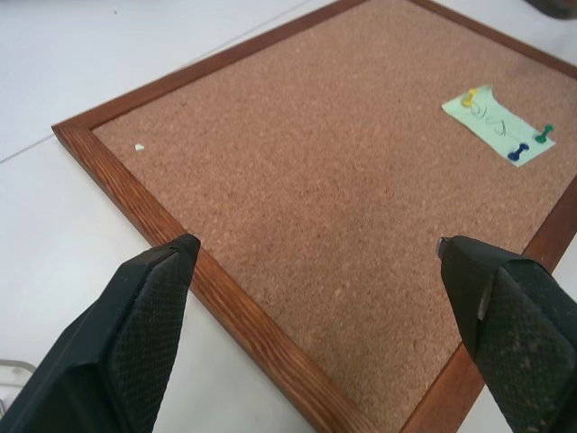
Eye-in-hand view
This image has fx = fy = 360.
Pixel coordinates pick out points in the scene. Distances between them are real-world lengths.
The direct distance between point [210, 345] and point [131, 93] works out to 19.8 centimetres.
Comparing point [535, 92] and point [210, 345], the more distant object is point [535, 92].
The scene depth at point [493, 276] is 7.4 centimetres.
